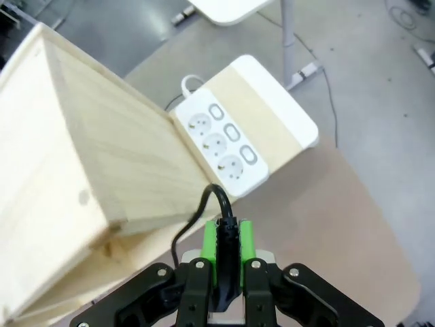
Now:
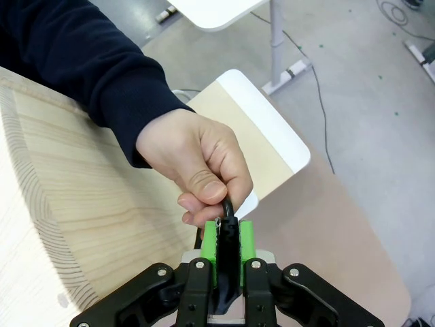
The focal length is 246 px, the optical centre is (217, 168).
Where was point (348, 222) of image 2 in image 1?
[355, 201]
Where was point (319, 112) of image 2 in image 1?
[329, 112]
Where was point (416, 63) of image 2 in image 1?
[425, 66]
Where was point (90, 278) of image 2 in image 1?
[113, 185]
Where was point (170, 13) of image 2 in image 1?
[185, 16]
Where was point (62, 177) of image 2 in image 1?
[94, 111]
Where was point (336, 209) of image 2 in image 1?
[344, 187]
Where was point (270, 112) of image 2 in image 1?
[279, 92]
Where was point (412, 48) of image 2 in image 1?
[421, 51]
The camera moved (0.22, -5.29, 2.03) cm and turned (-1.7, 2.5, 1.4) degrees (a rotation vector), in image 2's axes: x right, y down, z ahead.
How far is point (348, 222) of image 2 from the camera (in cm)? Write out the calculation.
Match in image 1: (355, 201)
Lens distortion: too large to triangulate
Depth ≈ 37.9 cm
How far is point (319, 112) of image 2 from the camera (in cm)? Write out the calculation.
Match in image 1: (329, 112)
Lens distortion: too large to triangulate
Depth ≈ 125.6 cm
